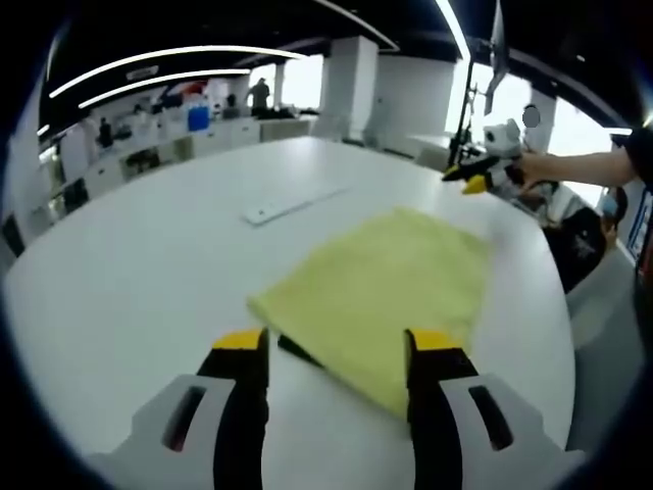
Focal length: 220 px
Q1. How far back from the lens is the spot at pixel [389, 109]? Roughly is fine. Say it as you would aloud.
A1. Four thousand one hundred fourteen millimetres.

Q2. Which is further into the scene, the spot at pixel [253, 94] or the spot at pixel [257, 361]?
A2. The spot at pixel [253, 94].

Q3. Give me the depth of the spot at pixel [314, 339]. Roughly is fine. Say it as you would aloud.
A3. One hundred ninety millimetres.

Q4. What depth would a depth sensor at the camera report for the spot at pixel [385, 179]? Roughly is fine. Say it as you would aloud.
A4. Six hundred fifteen millimetres.

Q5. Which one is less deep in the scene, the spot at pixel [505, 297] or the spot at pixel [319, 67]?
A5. The spot at pixel [505, 297].

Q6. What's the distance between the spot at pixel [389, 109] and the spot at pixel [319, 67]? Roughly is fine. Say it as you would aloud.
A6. Two thousand twenty-two millimetres.

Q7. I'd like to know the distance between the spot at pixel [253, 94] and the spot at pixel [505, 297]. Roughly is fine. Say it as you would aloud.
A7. Four thousand nine hundred fifty-four millimetres.

